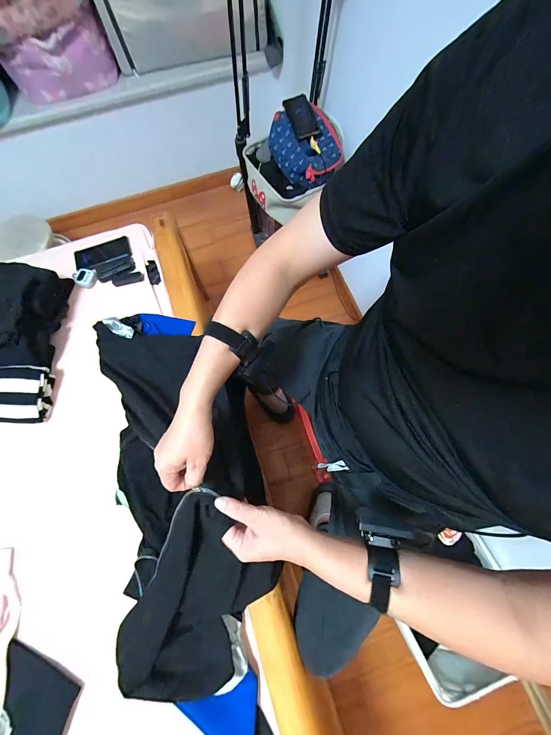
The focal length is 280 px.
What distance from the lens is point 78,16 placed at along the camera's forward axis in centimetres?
91.9

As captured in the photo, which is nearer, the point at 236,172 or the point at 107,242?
the point at 107,242

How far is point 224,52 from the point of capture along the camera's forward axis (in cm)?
105.4

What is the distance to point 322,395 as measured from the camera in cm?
50.8

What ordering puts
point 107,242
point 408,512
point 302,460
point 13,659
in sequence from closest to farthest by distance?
point 408,512, point 13,659, point 107,242, point 302,460

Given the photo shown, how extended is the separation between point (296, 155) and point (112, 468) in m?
1.013

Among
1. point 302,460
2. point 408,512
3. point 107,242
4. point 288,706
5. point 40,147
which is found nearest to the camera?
point 408,512

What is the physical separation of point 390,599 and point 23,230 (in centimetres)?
172.7

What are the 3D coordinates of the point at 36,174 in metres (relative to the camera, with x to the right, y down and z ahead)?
(-1.226, -0.992, 1.418)

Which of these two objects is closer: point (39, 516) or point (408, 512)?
point (408, 512)

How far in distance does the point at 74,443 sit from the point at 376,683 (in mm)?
1144

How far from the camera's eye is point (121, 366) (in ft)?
2.129

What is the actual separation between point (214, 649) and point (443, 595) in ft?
1.435

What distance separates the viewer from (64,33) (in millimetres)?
897

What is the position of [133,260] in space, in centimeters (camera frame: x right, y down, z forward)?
(-42.5, -31.9, 82.7)

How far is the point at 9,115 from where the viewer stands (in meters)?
1.109

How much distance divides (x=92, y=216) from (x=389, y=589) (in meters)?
1.921

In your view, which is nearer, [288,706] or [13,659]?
[288,706]

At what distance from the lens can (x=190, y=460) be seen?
0.363 meters

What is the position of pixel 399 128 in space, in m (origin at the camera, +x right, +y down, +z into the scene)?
(0.099, -0.191, 0.221)

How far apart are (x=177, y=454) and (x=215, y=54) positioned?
1502 mm

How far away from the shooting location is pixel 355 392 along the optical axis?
0.387 meters

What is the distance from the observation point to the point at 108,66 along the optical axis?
3.407 feet
